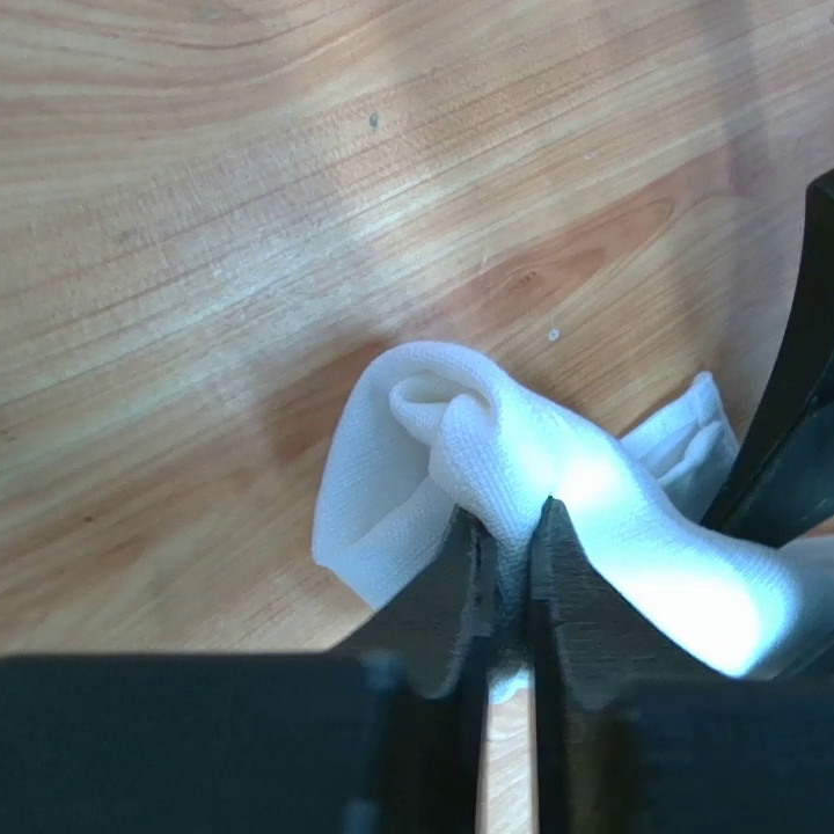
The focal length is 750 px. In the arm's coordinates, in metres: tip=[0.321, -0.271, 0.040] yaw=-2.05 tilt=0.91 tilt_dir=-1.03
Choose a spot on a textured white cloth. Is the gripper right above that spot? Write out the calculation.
Textured white cloth: at (448, 438)
Where the gripper would land: (439, 489)
Error right in the image ≈ -0.020 m
Error up in the image ≈ 0.020 m
Image right, in the arm's axes = (cos(yaw), sin(yaw)) = (cos(-2.05), sin(-2.05)) = (-0.461, -0.887)
Image up, in the arm's axes = (-sin(yaw), cos(yaw)) = (0.887, -0.461)
Move = error right × image right + error up × image up = -0.020 × (-0.461, -0.887) + 0.020 × (0.887, -0.461) = (0.027, 0.009) m
Goal = tip + move = (0.321, -0.271) + (0.027, 0.009) = (0.348, -0.262) m
Length of the move = √(0.027² + 0.009²) = 0.028 m
Lined up (within 0.02 m)? 0.028 ≥ 0.02, so no
